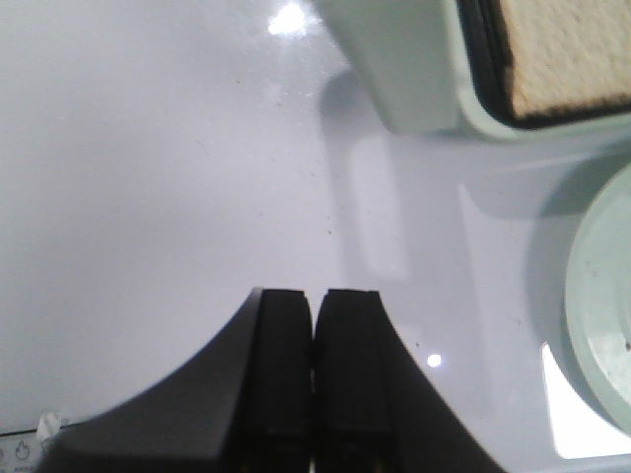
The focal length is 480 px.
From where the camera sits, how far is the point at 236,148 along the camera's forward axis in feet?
1.07

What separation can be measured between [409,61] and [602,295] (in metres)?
0.22

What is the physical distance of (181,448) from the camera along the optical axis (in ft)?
0.20

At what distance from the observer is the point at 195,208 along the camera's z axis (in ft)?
1.07

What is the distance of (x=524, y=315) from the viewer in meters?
0.29

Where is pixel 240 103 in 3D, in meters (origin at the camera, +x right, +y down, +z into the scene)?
(-0.052, -0.077, 0.330)

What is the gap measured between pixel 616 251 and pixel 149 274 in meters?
0.29

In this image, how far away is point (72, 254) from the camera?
0.33 metres

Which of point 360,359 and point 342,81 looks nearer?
point 360,359

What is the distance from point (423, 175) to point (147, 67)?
0.669 ft

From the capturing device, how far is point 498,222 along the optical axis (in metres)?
0.30

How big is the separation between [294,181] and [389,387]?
24.7 cm

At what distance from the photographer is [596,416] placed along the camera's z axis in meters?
0.29

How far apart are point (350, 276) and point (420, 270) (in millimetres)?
44

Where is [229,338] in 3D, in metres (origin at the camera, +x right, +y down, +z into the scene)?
(-0.016, 0.023, 0.092)

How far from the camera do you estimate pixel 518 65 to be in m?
0.21

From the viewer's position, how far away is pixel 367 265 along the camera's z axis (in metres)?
0.31

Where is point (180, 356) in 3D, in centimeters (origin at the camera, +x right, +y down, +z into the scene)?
(-8.8, 9.1, 31.9)

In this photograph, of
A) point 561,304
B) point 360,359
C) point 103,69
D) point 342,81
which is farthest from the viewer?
point 103,69

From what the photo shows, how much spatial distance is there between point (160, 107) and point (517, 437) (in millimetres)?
309

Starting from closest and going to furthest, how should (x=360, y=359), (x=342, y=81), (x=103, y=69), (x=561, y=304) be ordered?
(x=360, y=359)
(x=561, y=304)
(x=342, y=81)
(x=103, y=69)

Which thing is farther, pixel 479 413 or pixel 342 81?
pixel 342 81
